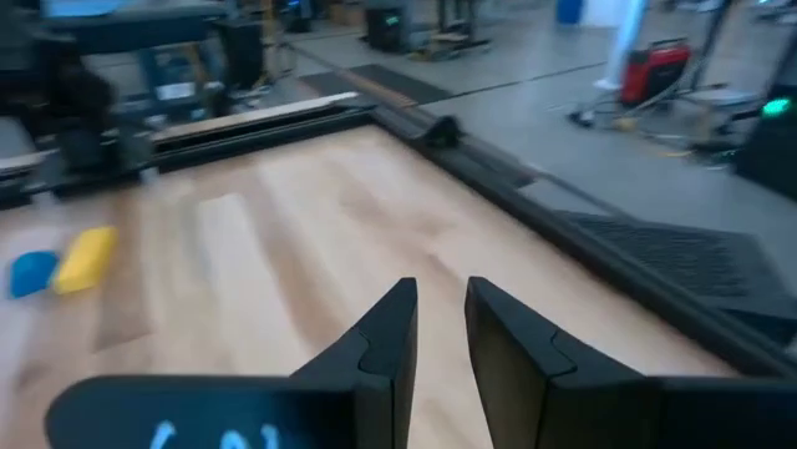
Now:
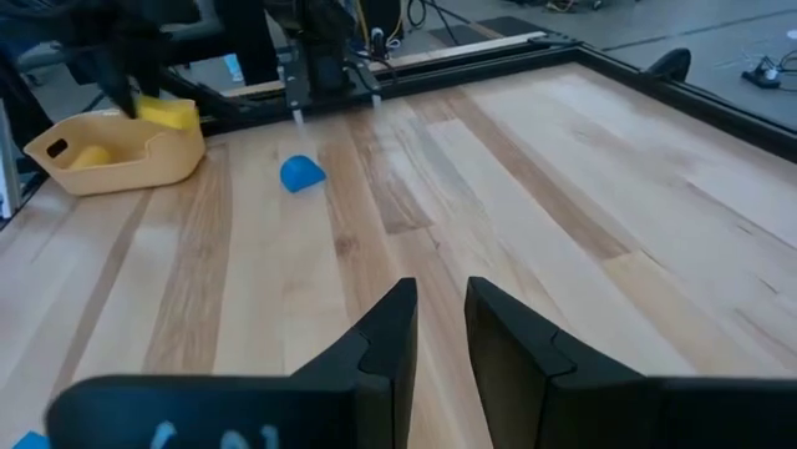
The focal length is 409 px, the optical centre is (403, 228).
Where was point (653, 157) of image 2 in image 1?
[406, 227]
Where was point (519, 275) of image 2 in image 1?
hidden
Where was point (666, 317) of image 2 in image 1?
hidden
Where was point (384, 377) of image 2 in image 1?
on the gripper
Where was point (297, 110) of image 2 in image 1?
[42, 192]
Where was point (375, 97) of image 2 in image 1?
[147, 173]
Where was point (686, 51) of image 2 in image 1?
[450, 119]
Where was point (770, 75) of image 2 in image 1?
[585, 116]
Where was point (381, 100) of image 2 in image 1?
[159, 174]
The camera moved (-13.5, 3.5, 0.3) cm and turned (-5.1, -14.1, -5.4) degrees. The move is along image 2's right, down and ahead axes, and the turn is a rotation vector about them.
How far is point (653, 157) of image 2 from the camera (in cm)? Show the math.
Same point in image 1: (406, 227)
Lens distortion: small
With the camera's turn undone = (406, 227) rotated by (5.1, 14.1, 5.4) degrees = (511, 195)
Disparity in x = 511 - 653 = -142 px
Pixels from centre = 511 - 403 = 108 px
Depth = (focal length * move right - pixels from centre * move ahead) / disparity = (409 * (-13.5) - 108 * 0.3) / (-142) = (-5521.5 - 32.4) / (-142) = -5553.9 / (-142) = 39.1 cm
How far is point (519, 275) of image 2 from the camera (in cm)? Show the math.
Same point in image 1: hidden, so can't triangulate
Depth ~ 28.6 cm
